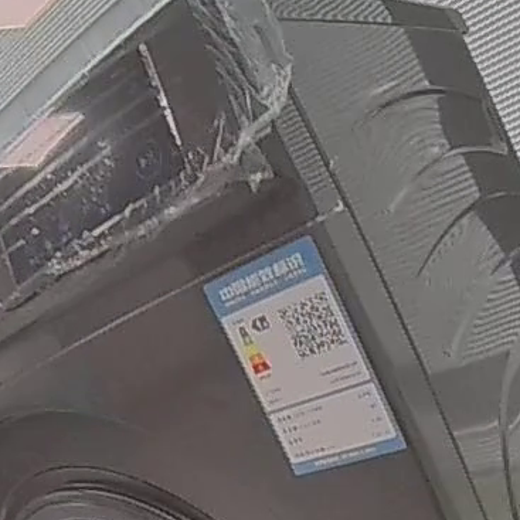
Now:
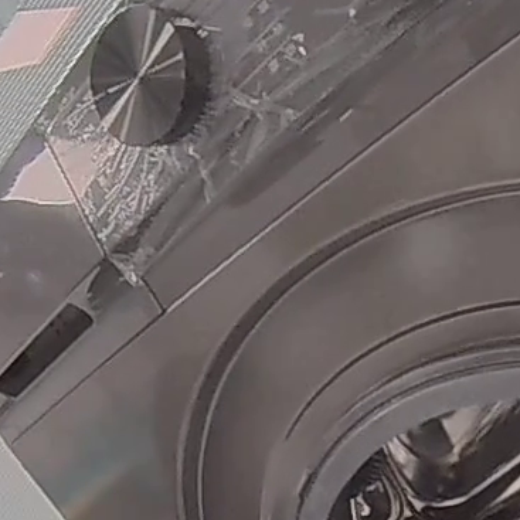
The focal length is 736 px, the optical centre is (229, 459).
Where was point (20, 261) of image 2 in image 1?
out of view
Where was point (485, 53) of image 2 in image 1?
[69, 344]
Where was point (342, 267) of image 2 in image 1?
[19, 427]
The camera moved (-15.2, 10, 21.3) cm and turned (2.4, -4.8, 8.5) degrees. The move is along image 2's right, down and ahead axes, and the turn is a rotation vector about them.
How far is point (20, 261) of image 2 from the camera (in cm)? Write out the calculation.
In image 1: out of view, so can't triangulate
Estimated depth: about 39.2 cm
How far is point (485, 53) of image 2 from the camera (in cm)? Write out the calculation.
In image 1: (69, 344)
Lens distortion: too large to triangulate
Estimated depth: about 22.1 cm
